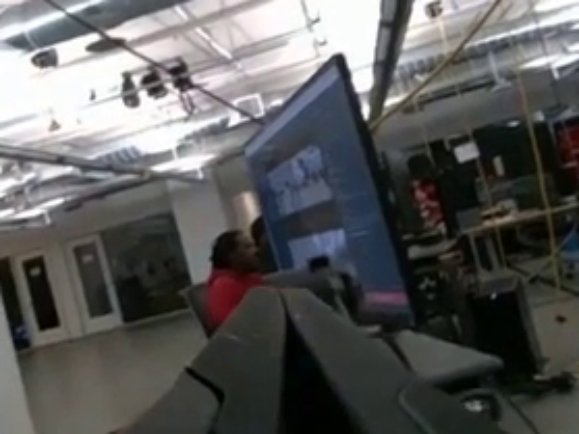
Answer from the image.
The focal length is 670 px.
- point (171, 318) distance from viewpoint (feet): 17
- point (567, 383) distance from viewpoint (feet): 13
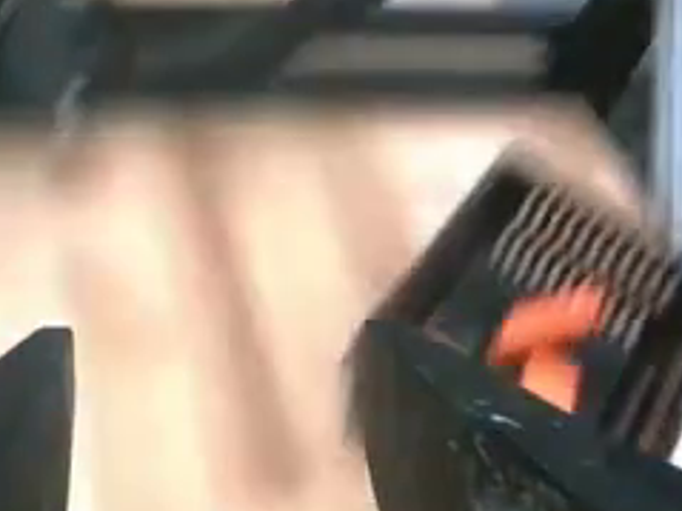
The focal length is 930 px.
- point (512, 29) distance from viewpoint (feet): 2
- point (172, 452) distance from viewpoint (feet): 1
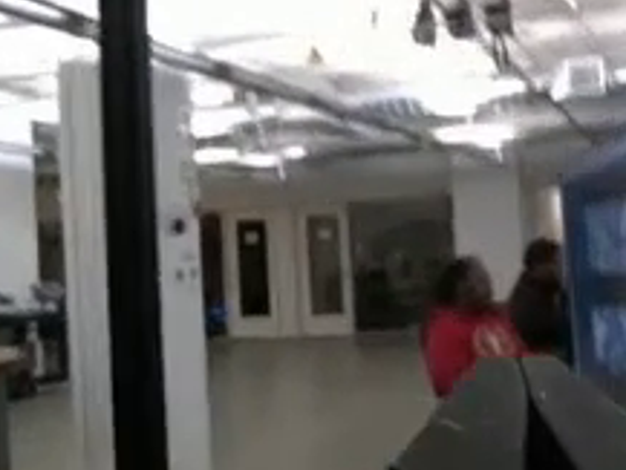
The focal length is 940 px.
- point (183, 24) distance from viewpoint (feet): 16
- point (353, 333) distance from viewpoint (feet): 17
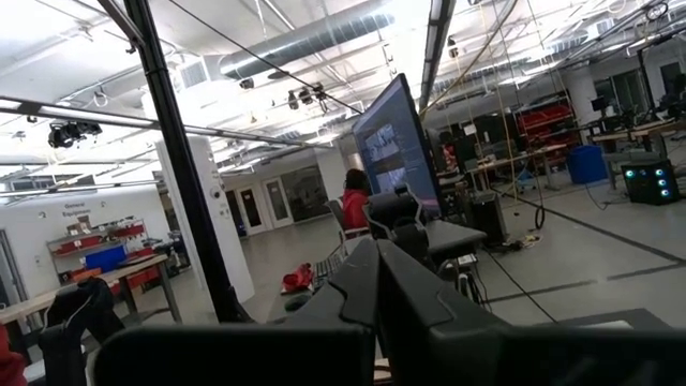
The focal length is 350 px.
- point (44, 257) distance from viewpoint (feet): 15
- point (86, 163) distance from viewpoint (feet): 16
